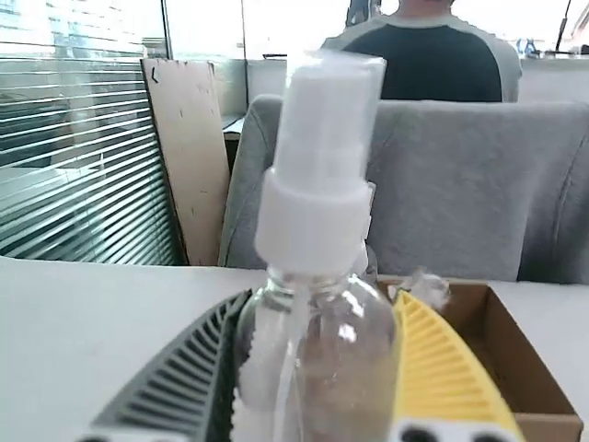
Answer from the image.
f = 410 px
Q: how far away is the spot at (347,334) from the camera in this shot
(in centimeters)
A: 9.2 centimeters
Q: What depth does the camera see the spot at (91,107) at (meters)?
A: 0.870 meters
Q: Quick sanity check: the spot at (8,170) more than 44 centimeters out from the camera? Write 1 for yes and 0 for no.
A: 1
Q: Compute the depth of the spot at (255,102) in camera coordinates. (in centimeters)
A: 50.4 centimeters
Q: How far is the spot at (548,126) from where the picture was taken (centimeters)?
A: 42.3 centimeters
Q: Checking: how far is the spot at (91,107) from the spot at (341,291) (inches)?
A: 36.4 inches
